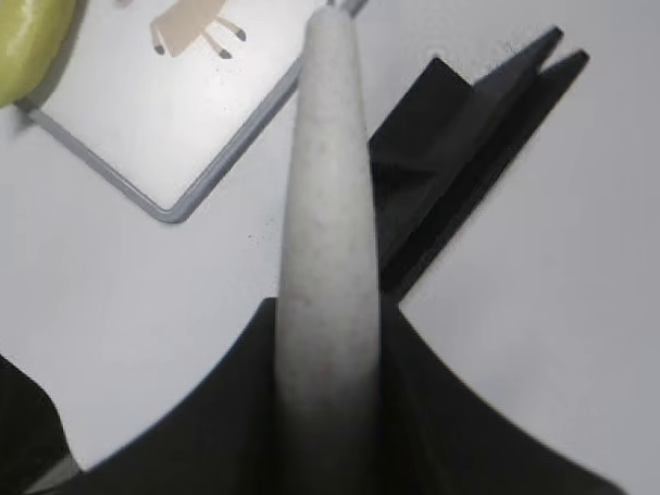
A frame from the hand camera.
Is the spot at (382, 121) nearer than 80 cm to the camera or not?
Yes
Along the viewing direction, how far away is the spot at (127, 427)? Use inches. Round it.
13
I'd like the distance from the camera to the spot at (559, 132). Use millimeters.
341
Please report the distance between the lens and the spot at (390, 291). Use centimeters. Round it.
22
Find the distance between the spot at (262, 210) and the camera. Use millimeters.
337
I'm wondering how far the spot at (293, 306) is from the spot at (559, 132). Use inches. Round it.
12
